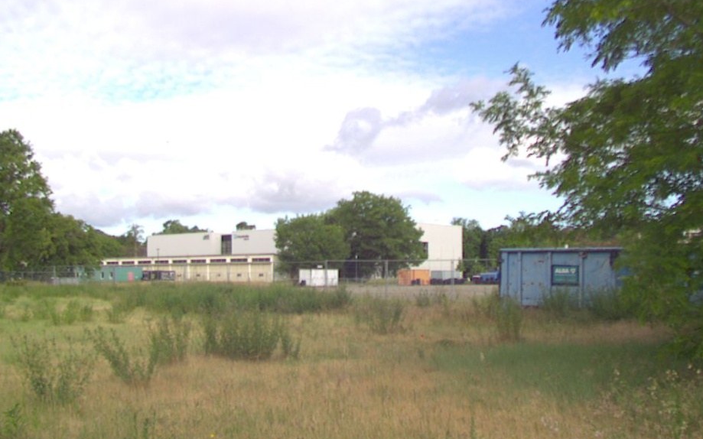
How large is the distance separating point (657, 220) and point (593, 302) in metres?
9.22

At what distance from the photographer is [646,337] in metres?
11.4

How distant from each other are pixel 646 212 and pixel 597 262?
1108cm

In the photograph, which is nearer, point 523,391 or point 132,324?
point 523,391

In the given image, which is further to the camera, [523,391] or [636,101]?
[636,101]

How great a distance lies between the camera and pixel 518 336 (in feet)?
44.1

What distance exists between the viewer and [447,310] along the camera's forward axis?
726 inches

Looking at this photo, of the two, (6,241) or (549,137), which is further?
(6,241)

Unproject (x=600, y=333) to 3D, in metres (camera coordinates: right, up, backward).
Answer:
(4.24, -1.91, -13.49)

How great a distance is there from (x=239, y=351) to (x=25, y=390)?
354 cm

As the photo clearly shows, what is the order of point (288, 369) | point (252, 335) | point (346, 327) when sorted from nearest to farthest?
point (288, 369)
point (252, 335)
point (346, 327)

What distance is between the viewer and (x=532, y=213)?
27.8ft

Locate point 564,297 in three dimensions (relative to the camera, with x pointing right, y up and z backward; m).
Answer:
(4.91, -1.78, -18.15)

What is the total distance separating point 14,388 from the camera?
9.28 m

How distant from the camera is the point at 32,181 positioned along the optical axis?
53.0 m

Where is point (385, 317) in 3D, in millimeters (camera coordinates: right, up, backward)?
(712, -2067, -16483)

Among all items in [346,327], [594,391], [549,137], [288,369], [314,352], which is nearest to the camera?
[594,391]

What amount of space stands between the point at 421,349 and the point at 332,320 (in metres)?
7.51

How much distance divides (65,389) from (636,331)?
896 cm

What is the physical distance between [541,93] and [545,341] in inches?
198

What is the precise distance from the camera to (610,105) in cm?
1150

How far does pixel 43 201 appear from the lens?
52.9 m

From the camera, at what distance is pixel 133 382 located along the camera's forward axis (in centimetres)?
977
